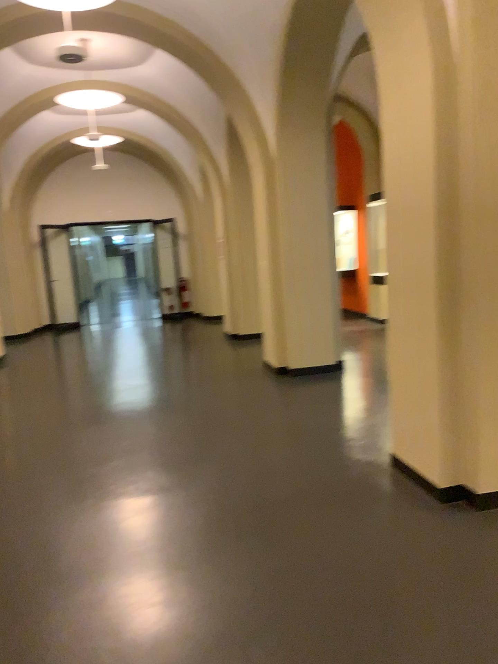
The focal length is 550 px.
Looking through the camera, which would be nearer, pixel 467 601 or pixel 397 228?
pixel 467 601

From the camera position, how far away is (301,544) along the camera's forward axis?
2654 millimetres

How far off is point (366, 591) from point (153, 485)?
5.21 feet

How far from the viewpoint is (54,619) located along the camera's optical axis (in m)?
2.23

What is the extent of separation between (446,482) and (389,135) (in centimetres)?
196

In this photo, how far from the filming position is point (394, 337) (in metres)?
3.44

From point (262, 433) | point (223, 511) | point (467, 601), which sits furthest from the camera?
point (262, 433)

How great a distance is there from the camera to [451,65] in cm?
271

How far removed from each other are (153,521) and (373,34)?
2871 mm

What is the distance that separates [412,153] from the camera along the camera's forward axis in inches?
118

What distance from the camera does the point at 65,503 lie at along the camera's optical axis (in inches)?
129

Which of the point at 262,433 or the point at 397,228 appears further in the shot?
the point at 262,433

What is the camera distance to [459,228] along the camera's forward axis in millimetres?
2660

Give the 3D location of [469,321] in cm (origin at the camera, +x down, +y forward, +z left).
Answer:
(-1, 263, -105)

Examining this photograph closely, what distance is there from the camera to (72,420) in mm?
4844

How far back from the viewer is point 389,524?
2785 mm

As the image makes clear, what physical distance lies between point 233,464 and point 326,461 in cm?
62

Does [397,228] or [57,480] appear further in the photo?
[57,480]

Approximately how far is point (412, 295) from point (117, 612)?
7.10ft

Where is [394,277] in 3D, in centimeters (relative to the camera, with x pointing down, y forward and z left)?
(-29, 337, -89)

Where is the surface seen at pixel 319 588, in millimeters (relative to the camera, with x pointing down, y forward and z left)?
(1103, 2312, -297)

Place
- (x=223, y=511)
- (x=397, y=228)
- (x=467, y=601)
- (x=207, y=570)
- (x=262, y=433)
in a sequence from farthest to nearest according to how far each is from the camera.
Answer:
(x=262, y=433)
(x=397, y=228)
(x=223, y=511)
(x=207, y=570)
(x=467, y=601)

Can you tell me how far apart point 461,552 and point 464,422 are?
61 cm
